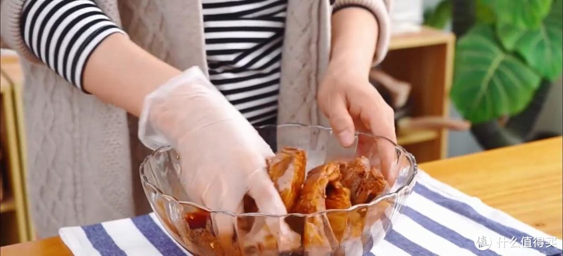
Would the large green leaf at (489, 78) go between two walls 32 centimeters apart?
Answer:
yes
